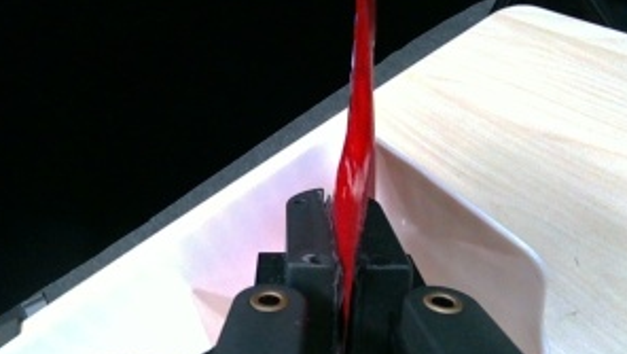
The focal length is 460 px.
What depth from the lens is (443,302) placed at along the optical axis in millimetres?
72

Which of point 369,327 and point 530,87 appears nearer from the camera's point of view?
point 369,327

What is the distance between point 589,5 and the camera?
1.117 metres

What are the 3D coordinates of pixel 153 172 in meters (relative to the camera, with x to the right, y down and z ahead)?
(-0.376, -0.010, 1.056)

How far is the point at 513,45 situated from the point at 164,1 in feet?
2.274

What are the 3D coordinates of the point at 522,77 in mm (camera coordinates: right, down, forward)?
(156, -75, 359)

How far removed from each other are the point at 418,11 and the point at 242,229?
114.1cm

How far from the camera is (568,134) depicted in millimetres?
311

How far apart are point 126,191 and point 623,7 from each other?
122.3cm

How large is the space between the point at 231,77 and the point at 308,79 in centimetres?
20.6

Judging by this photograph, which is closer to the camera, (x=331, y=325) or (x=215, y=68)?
(x=331, y=325)

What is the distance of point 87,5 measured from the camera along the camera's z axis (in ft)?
2.626

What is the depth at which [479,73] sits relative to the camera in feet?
1.238

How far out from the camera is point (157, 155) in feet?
3.409

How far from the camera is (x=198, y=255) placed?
232mm

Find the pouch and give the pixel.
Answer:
(359, 98)

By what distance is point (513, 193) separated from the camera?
29.3cm

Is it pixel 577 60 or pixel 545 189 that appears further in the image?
pixel 577 60
